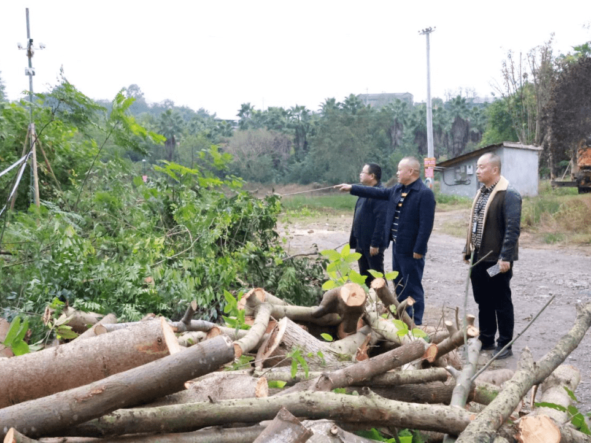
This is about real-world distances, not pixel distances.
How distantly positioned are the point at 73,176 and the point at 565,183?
22204mm

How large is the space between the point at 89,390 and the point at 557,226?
14.4 meters

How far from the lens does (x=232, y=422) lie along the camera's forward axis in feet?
7.81

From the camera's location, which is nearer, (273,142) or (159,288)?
(159,288)

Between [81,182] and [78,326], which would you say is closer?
[78,326]

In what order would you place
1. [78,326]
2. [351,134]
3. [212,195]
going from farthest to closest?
[351,134] → [212,195] → [78,326]

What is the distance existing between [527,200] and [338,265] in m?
17.2

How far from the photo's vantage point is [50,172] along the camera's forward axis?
797cm

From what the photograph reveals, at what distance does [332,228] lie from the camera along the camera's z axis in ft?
60.0

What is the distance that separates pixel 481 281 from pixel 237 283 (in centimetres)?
228

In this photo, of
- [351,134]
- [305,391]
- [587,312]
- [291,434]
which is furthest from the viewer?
[351,134]

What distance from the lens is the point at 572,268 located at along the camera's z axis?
9.93m

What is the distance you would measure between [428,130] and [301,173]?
2064 centimetres

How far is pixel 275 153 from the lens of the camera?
45.3 metres

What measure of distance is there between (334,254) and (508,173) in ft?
79.8

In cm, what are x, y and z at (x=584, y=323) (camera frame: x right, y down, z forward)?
(178, 62, 351)

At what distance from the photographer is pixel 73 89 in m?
8.03

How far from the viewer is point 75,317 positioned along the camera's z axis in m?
4.25

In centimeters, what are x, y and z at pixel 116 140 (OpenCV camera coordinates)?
(-226, -102, 736)

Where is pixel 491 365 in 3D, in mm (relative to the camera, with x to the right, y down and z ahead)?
(1669, 1226, 4880)

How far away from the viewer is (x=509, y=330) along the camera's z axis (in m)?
5.18

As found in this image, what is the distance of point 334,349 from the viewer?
376 centimetres

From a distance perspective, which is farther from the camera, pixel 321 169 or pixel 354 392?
pixel 321 169
